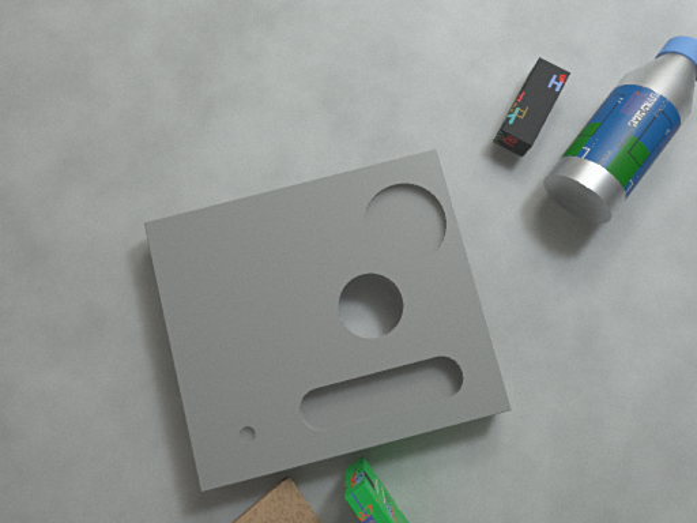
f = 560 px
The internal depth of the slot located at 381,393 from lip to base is 1.2 centimeters.
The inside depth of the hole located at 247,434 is 0.3 centimeters.
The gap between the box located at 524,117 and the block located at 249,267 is 4.4 centimeters.
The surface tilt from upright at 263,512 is 58 deg.
